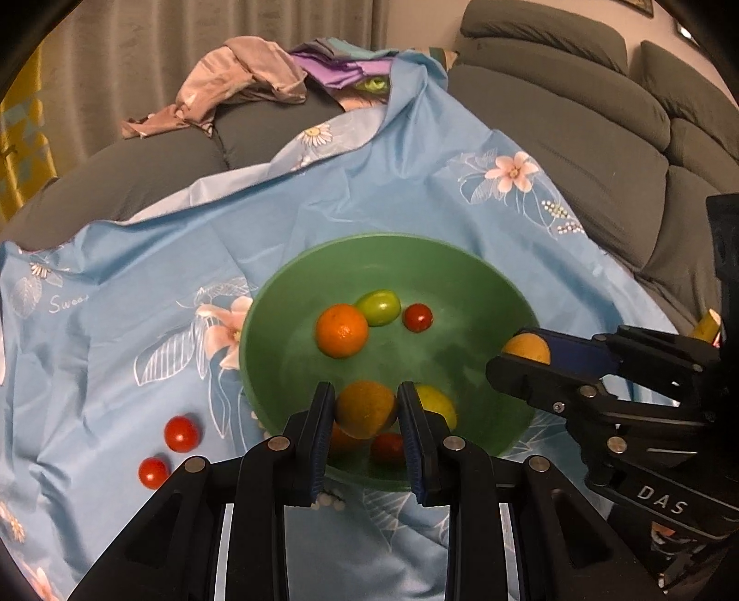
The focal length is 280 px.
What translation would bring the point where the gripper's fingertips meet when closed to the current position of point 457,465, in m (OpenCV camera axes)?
(0.025, 0.007, -0.061)

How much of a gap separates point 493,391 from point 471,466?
162 millimetres

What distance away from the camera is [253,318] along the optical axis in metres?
0.182

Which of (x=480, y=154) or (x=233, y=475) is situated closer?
(x=233, y=475)

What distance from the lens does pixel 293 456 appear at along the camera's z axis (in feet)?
0.244

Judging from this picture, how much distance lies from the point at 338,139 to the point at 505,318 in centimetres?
44.2

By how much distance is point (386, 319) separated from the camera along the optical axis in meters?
0.263

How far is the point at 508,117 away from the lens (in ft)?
1.613

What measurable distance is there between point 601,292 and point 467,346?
23.0cm

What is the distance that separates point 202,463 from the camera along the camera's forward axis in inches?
2.50

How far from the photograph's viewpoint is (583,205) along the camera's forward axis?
441mm

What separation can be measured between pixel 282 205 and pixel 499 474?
1.485 feet

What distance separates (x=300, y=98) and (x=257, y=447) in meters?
0.601

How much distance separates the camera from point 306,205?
0.369 m

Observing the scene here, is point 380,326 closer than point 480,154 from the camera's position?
Yes

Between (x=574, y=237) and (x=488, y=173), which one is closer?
(x=574, y=237)

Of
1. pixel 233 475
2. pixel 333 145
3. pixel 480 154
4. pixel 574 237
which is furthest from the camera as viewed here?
pixel 480 154

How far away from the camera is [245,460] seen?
2.65 inches

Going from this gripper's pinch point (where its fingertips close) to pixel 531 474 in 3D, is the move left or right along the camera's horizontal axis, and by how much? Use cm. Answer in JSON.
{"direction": "right", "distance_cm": 4.5}

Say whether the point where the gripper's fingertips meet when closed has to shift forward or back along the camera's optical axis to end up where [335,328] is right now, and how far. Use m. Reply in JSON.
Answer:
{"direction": "forward", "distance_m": 0.097}

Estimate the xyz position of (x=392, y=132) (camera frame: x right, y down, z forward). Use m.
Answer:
(0.051, -0.385, 0.505)

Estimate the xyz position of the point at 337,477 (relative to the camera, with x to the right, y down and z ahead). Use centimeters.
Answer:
(-1.4, 7.5, 11.6)

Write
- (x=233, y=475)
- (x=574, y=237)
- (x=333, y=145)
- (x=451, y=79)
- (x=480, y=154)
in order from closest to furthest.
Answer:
1. (x=233, y=475)
2. (x=574, y=237)
3. (x=333, y=145)
4. (x=480, y=154)
5. (x=451, y=79)

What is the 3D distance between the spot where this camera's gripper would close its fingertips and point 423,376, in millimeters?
119

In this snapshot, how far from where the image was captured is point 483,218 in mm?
449

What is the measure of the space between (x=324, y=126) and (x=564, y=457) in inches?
23.09

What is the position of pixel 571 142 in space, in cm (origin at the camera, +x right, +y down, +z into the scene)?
(46.9, -40.3, 43.8)
